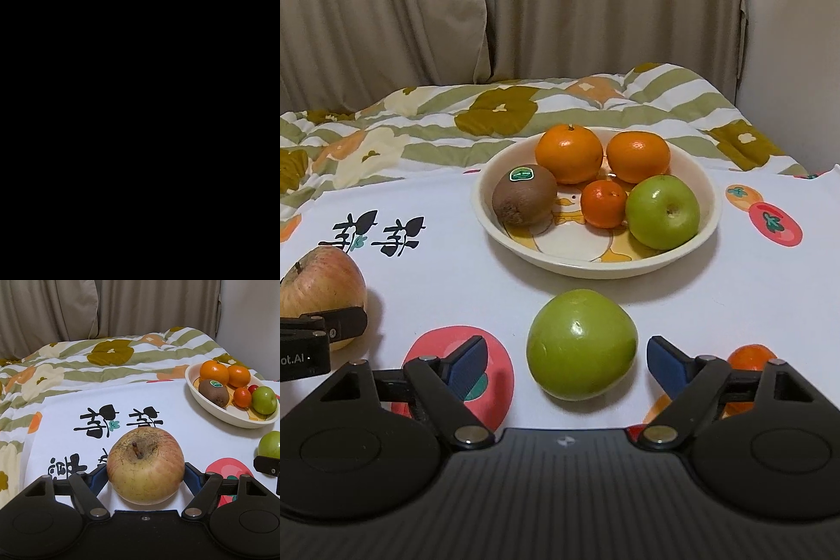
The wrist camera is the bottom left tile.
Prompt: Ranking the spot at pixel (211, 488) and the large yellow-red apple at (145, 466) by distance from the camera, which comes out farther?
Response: large yellow-red apple at (145, 466)

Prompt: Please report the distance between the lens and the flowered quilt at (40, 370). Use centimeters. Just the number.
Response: 72.1

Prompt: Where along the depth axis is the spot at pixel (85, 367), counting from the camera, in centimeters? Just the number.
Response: 74.5

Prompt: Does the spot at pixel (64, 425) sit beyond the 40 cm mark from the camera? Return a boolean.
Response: False

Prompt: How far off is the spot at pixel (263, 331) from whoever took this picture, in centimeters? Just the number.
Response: 71.0

